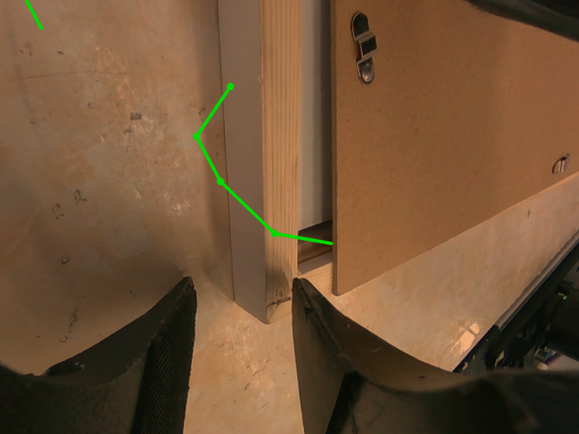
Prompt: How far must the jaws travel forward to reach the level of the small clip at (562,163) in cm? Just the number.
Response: 12.5

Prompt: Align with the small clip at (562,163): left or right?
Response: right

